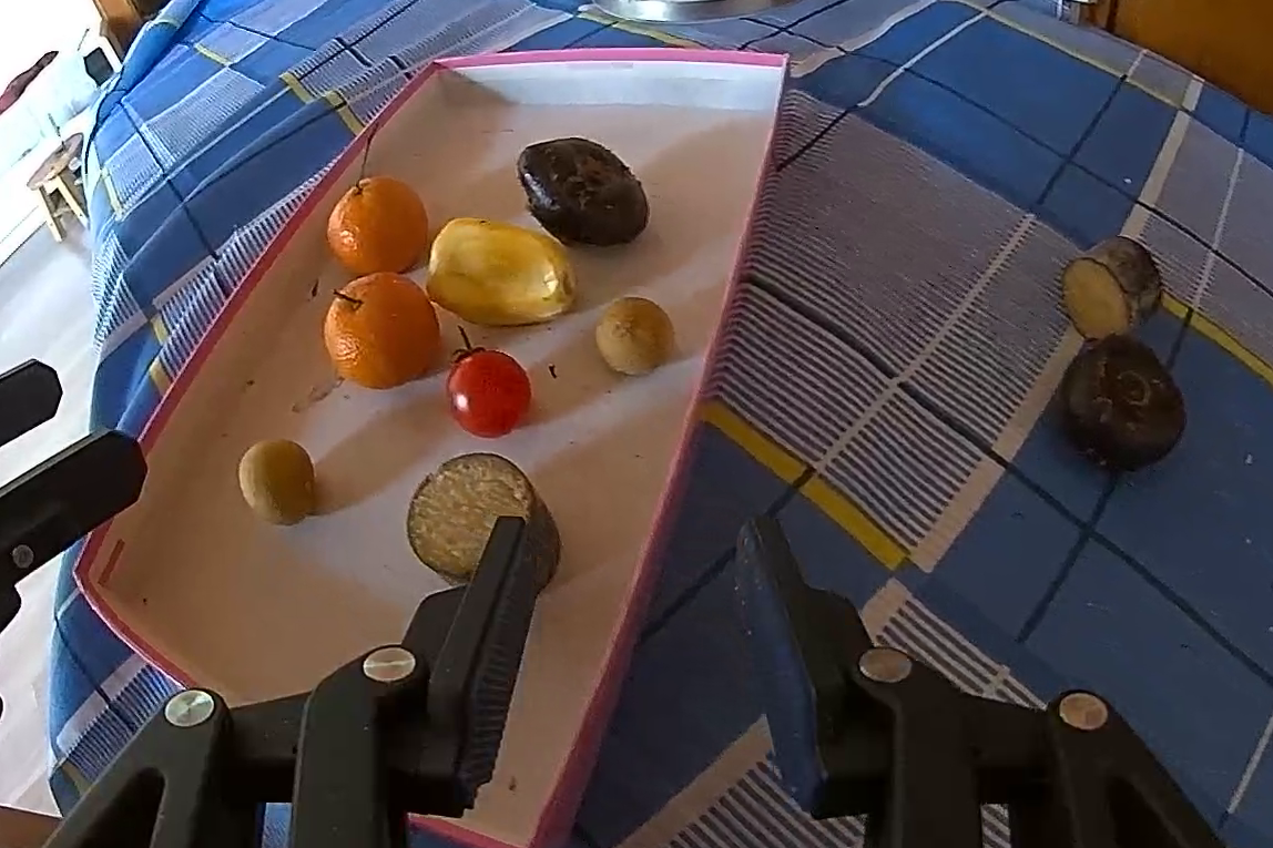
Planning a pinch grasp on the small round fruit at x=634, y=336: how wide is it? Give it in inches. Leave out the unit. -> 0.9
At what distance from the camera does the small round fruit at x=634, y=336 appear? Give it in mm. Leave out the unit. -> 202
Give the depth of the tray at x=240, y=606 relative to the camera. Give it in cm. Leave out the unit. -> 18.7
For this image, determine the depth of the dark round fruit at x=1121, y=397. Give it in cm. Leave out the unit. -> 16.4
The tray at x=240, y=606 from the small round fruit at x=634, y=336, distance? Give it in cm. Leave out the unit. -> 15.8
